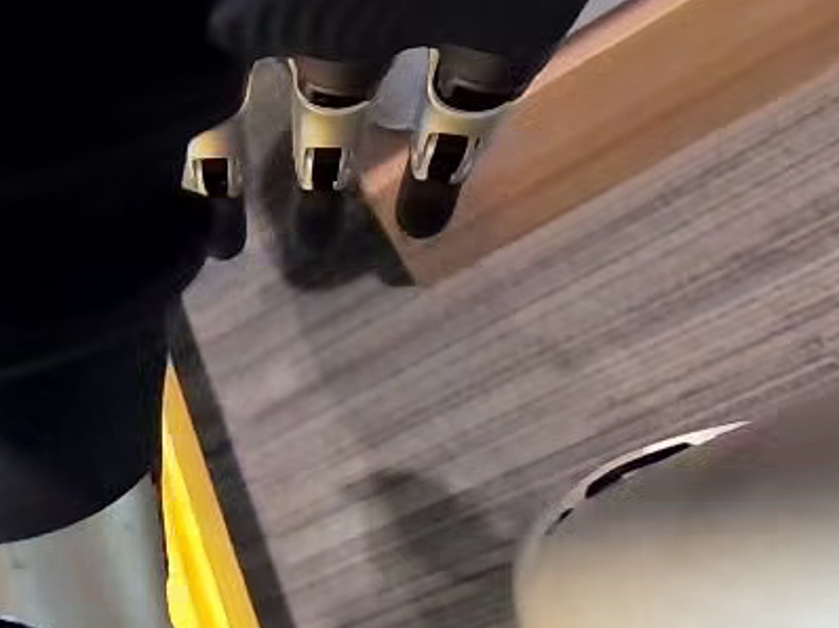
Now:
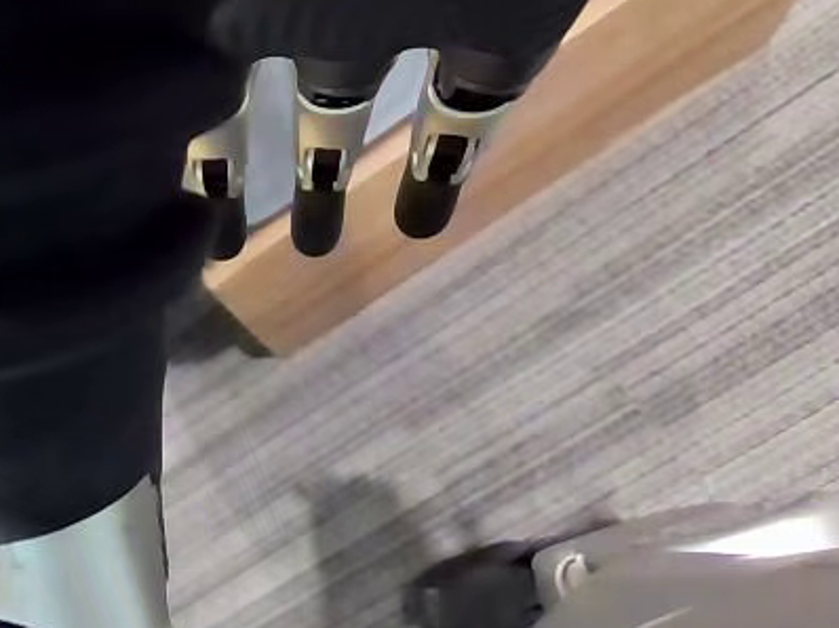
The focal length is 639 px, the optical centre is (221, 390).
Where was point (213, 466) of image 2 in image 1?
[338, 393]
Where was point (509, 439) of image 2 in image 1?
[677, 386]
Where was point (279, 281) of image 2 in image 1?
hidden
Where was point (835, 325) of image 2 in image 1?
out of view
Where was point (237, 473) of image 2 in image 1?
[364, 402]
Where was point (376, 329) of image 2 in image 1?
[532, 261]
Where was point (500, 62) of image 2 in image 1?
on the gripper
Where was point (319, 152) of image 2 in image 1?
on the gripper
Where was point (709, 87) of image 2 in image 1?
out of view
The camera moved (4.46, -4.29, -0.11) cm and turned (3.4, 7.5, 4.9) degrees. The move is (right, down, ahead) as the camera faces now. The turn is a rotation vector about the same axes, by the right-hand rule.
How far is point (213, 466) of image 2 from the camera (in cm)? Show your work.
Same point in image 1: (338, 393)
Lens distortion: small
Without the rotation = (338, 393) rotated by (-3.4, -7.5, -4.9) degrees = (255, 424)
Shift in x = 255 − 213 = 42 px
Pixels from centre = 255 − 221 = 34 px
Depth = (focal length × move right − pixels from centre × move ahead) / shift = (639 × 4.46 − 34 × (-0.11)) / 42 = (2849.94 − (-3.74)) / 42 = 2853.68 / 42 = 67.9 cm
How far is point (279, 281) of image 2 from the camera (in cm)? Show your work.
Same point in image 1: hidden, so can't triangulate
Depth ≈ 53.8 cm
